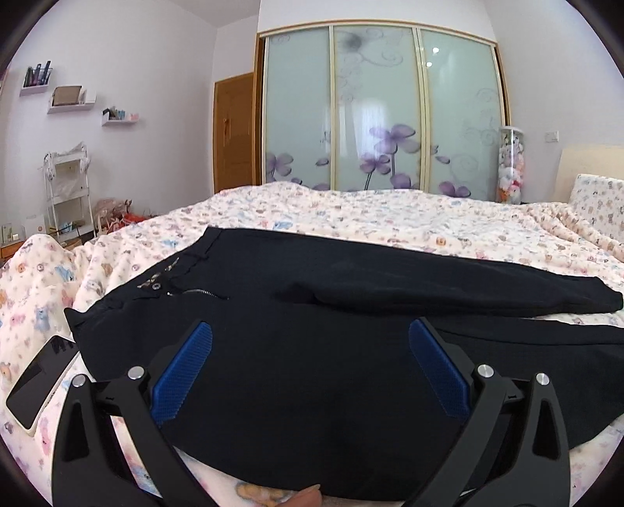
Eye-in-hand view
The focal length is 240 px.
Comparing how far point 368,75 and point 357,346 are from the camera, the nearer is point 357,346.
Measured from the camera, point 249,57 is 232 cm away.
Out of point 404,174 and point 176,176, the one further from the camera is point 176,176.
Point 295,382 lies at roughly 16 cm from the camera.
